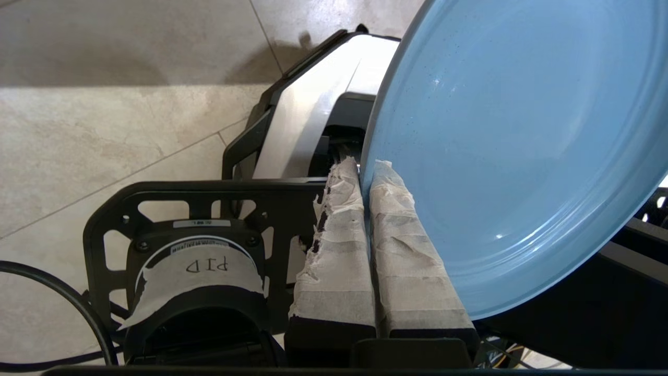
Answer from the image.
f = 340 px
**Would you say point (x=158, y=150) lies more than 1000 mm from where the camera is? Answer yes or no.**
No

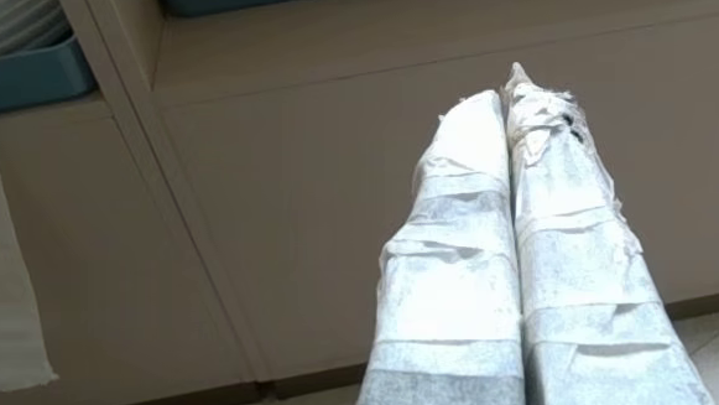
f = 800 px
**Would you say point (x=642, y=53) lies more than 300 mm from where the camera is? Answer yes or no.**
Yes

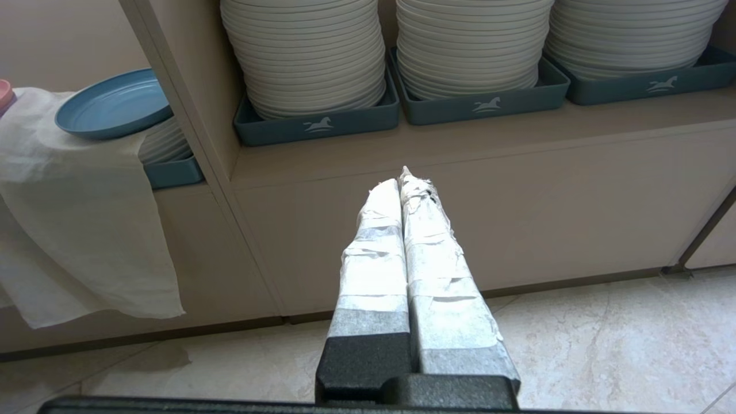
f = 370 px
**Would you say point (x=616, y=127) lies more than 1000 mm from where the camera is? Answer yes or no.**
No

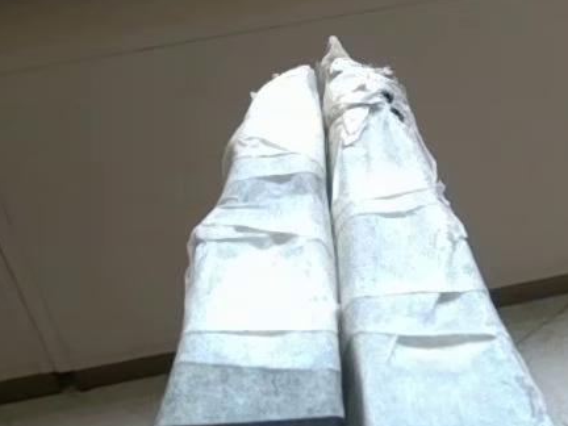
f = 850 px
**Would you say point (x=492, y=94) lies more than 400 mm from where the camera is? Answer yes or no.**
Yes

